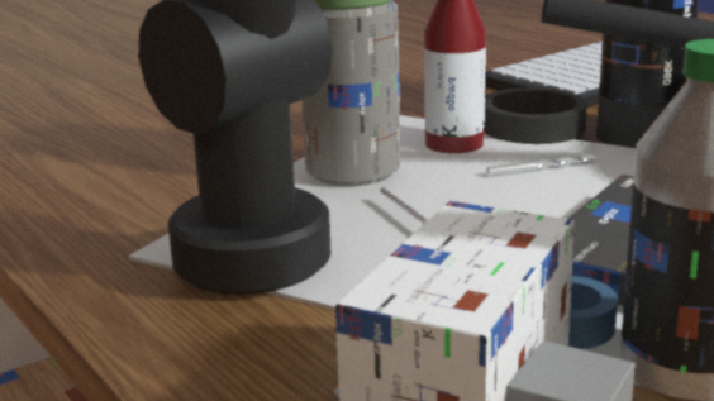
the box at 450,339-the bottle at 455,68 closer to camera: the box
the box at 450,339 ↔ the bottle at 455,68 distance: 42.7 cm
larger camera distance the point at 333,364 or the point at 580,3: the point at 580,3
